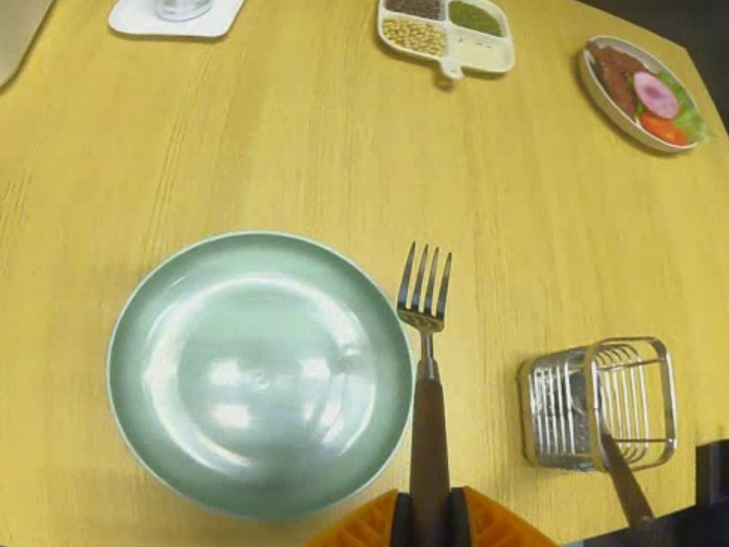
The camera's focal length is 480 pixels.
Report the depth value at the round green plate at pixel (172, 378). I need it in m. Just the number.
Answer: 0.303
Is the divided snack tray at pixel (445, 27) farther from the camera than the wooden table at pixel (306, 154), or is it the other way around?
Answer: divided snack tray
Give the depth of the dark handle at pixel (622, 480) relative to the camera. I need it in m. Just the number.
Answer: 0.218
What's the distance from my viewpoint to the spot at pixel (566, 325), in m? Just the number.
Answer: 0.395
At what distance from the camera does the white coaster at pixel (138, 12) appear, in m? Just the number.
Answer: 0.412
From the camera, how far is the spot at pixel (218, 175), in m? Just the number.
Answer: 0.375
